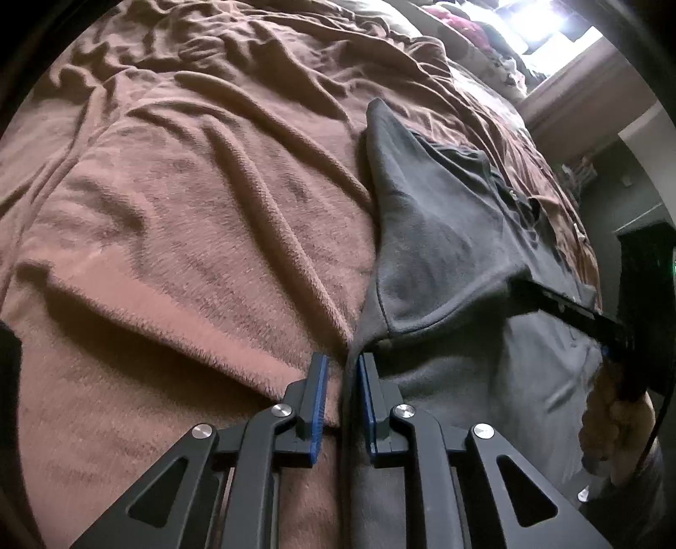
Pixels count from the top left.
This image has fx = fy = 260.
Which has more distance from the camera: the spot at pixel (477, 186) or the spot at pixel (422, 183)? the spot at pixel (477, 186)
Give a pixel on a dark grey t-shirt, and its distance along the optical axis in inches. (447, 236), 7.2 inches
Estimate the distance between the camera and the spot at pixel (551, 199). approx. 16.5 inches
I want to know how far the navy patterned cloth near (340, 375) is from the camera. not in the image
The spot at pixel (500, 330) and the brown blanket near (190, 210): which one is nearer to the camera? the brown blanket near (190, 210)
